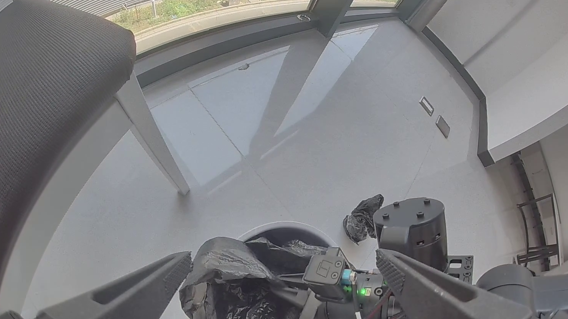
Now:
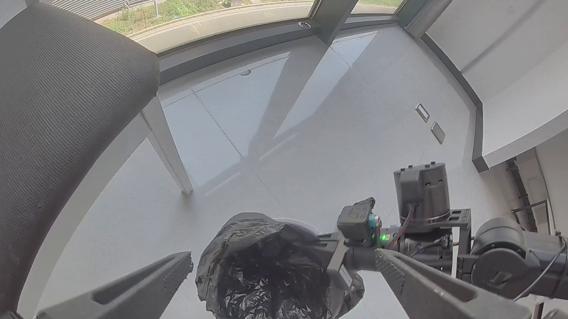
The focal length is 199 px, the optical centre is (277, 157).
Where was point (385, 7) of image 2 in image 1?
[384, 2]
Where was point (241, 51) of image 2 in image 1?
[238, 45]
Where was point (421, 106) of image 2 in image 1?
[425, 100]
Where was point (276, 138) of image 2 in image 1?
[278, 135]
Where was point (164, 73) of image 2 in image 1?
[158, 68]
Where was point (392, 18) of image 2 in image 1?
[392, 12]
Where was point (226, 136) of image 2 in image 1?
[224, 134]
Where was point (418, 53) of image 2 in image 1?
[419, 47]
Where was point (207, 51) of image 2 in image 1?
[203, 46]
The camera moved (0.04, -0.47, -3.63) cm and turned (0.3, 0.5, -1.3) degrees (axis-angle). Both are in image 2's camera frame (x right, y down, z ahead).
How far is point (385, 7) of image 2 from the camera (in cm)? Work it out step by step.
In image 1: (384, 2)
Lens distortion: too large to triangulate
Depth ≈ 141.8 cm
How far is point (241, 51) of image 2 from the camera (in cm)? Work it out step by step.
In image 1: (238, 45)
Lens distortion: too large to triangulate
Depth ≈ 75.4 cm
